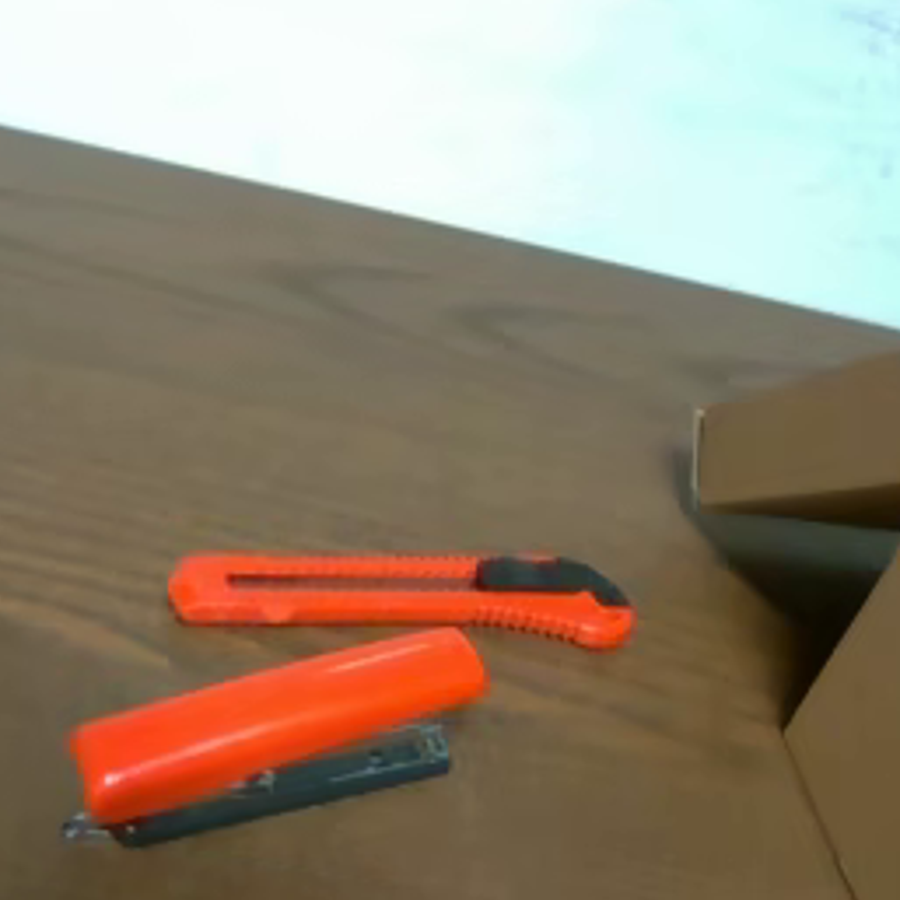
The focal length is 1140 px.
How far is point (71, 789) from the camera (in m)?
0.283
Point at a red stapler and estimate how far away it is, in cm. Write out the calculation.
Position in the image: (288, 740)
Endpoints: (86, 786), (484, 689)
Size in the image = √((484 − 86)² + (786 − 689)²) = 410 px
Actual size ≈ 9.9 cm
Distance from the camera = focal length × actual size ÷ size in the image = 1140 × 9.9 ÷ 410 = 27.5 cm
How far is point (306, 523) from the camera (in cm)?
38.2
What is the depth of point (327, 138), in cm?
57.3
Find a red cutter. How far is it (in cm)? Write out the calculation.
Position in the image: (544, 597)
Endpoints: (173, 577), (631, 605)
Size in the image = √((631 − 173)² + (605 − 577)²) = 459 px
Actual size ≈ 14.6 cm
Distance from the camera = focal length × actual size ÷ size in the image = 1140 × 14.6 ÷ 459 = 36.3 cm
